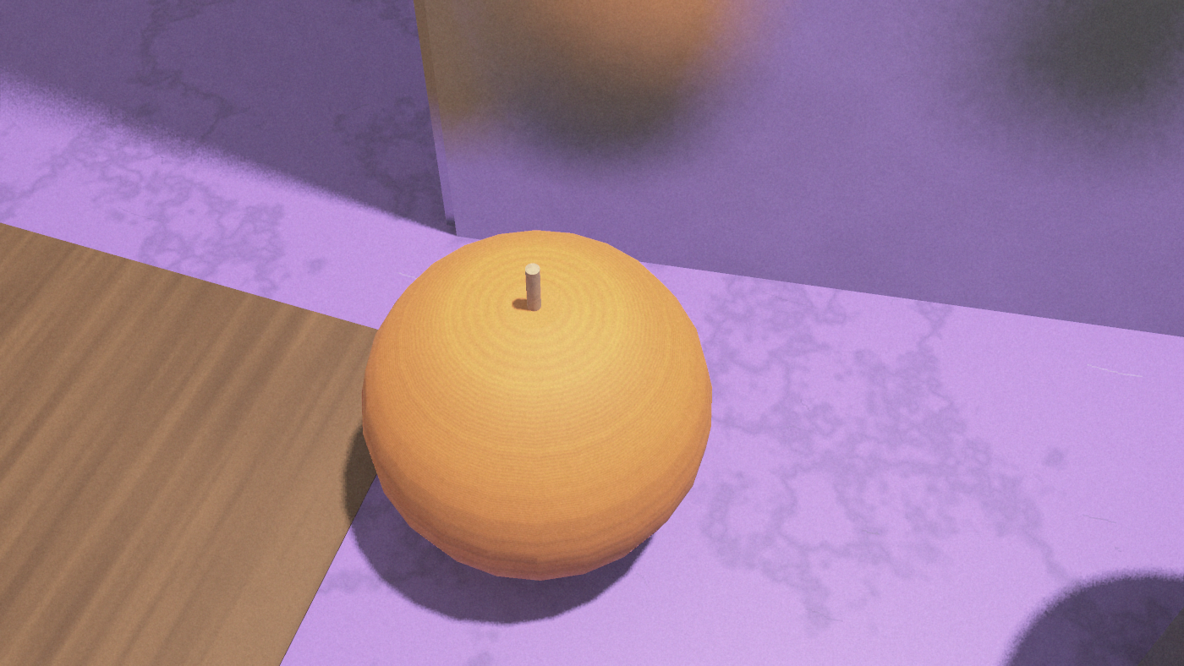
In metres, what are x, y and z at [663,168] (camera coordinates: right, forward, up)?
(0.017, 0.233, 0.039)

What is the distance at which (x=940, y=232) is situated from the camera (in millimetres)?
235

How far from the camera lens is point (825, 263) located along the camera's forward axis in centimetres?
25.1

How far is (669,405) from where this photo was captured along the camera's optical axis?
0.569 feet

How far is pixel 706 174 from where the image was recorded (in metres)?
0.23

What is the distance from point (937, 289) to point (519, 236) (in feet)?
0.40

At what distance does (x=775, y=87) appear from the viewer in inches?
8.22

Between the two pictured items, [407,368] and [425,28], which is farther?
[425,28]

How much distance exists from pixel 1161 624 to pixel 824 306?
0.10 metres

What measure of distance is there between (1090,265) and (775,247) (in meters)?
0.07

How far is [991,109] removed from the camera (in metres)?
0.20

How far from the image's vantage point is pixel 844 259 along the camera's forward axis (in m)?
0.25

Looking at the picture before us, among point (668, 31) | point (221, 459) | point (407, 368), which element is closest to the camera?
point (407, 368)

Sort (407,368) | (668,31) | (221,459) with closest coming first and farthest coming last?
1. (407,368)
2. (668,31)
3. (221,459)

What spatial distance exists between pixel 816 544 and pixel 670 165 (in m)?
0.09

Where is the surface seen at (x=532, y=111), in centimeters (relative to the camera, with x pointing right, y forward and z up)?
(-1.4, 22.6, 5.1)

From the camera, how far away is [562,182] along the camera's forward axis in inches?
9.56

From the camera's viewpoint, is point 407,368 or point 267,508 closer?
point 407,368

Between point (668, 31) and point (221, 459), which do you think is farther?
point (221, 459)

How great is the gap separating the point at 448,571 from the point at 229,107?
6.53 inches

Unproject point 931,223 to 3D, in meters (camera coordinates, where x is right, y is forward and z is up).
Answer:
(0.081, 0.233, 0.026)

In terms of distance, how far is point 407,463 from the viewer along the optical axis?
17.2cm

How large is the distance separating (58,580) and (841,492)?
17.2 cm
